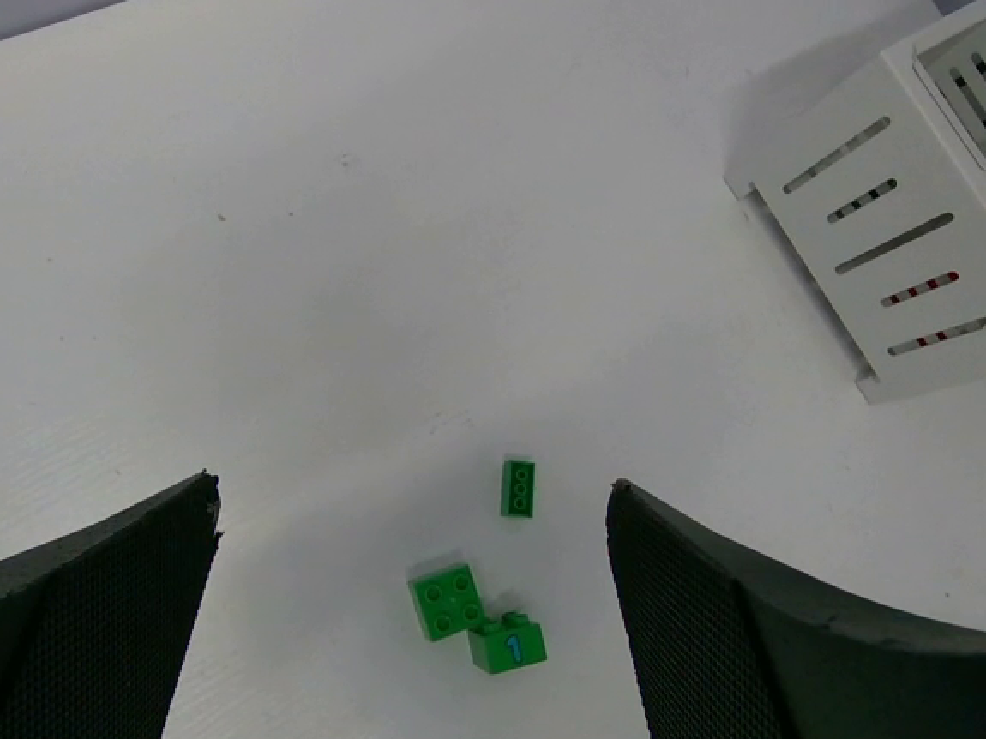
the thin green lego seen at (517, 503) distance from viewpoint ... 381 mm.
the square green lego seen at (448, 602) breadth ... 33 mm.
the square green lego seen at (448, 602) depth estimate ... 350 mm.
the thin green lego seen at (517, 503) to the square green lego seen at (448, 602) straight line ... 69 mm.
